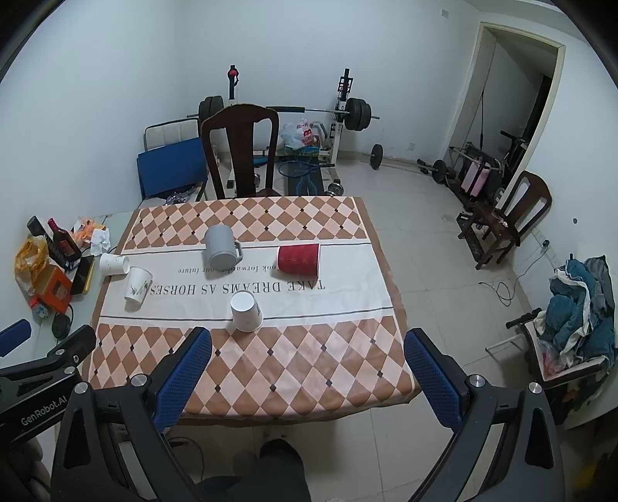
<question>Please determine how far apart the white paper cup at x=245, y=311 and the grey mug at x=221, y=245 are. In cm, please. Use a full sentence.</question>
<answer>As the crow flies, the white paper cup at x=245, y=311 to the grey mug at x=221, y=245 is 20 cm.</answer>
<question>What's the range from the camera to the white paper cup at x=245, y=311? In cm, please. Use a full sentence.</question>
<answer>The camera depth at the white paper cup at x=245, y=311 is 45 cm.</answer>
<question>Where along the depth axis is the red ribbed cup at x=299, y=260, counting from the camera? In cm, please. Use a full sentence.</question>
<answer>The red ribbed cup at x=299, y=260 has a depth from the camera of 57 cm.</answer>
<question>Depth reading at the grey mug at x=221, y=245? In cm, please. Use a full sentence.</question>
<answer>The distance between the lens and the grey mug at x=221, y=245 is 56 cm.</answer>
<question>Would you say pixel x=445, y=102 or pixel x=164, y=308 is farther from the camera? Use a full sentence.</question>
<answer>Measured from the camera, the farther of pixel x=445, y=102 and pixel x=164, y=308 is pixel x=445, y=102.</answer>
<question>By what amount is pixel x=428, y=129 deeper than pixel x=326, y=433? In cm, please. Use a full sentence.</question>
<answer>The depth gap between pixel x=326, y=433 and the farther pixel x=428, y=129 is 132 cm.</answer>
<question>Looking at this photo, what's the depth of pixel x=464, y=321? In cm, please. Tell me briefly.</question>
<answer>From the lens, pixel x=464, y=321 is about 132 cm away.</answer>
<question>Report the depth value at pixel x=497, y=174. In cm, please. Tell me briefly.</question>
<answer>Pixel x=497, y=174 is at a depth of 183 cm.</answer>
